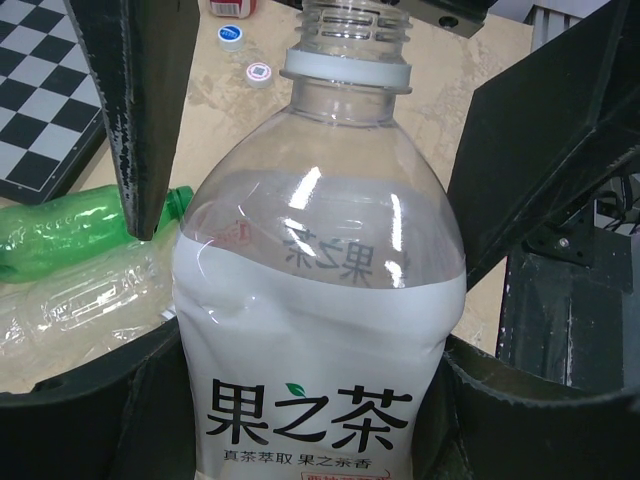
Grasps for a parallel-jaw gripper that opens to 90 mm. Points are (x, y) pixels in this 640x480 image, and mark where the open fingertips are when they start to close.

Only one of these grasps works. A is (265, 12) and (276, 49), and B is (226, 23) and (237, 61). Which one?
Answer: B

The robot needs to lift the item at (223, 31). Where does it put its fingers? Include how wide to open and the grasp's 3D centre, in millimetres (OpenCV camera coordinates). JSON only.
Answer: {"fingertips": [[211, 43], [252, 40]], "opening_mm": 49, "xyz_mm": [-116, -247, 475]}

